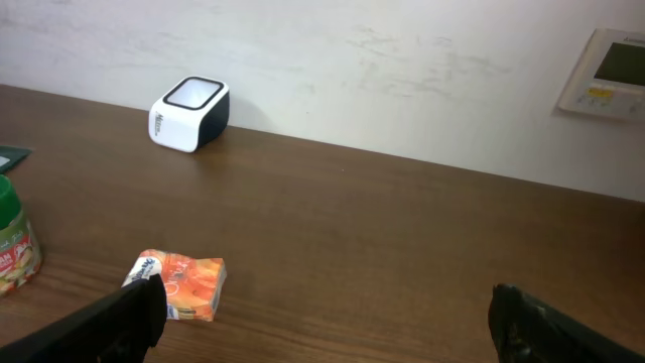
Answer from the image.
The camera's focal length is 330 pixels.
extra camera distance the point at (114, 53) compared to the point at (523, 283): 24.0 cm
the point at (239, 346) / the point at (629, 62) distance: 67.3 cm
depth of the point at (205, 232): 36.6 cm
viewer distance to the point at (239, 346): 25.6 cm
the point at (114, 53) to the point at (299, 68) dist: 35.1 cm
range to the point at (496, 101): 55.8 cm
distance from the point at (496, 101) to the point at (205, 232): 51.1 cm
